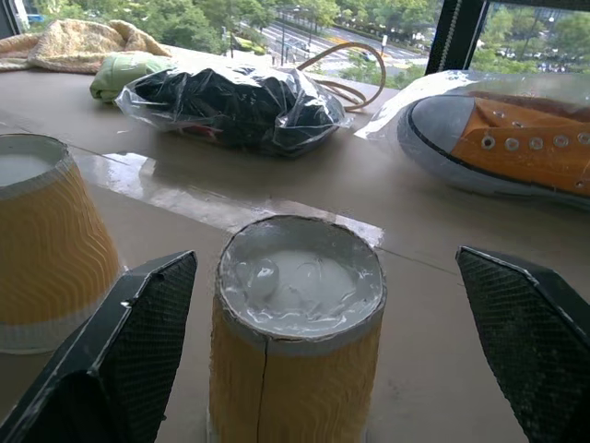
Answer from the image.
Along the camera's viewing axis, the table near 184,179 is 0.306 m out.
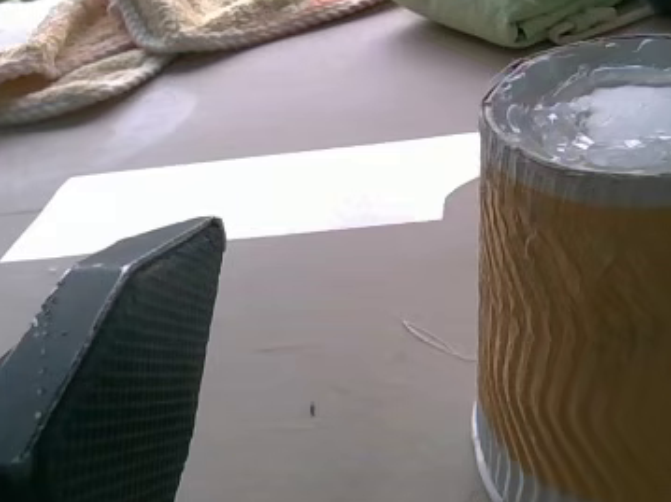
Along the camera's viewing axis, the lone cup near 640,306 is 0.110 m out.
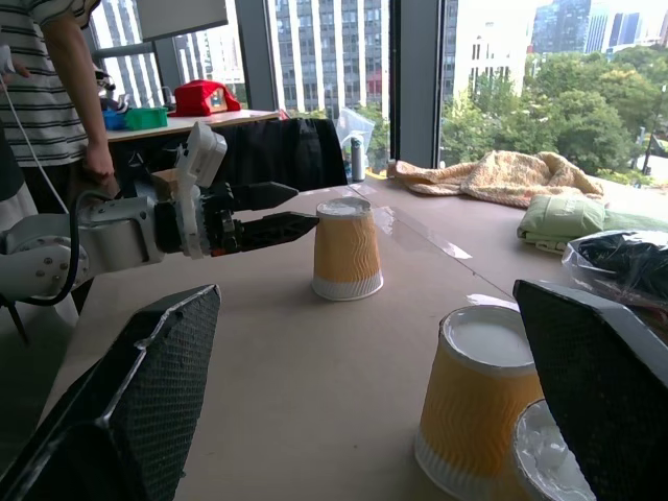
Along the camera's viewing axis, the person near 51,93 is 1.016 m out.
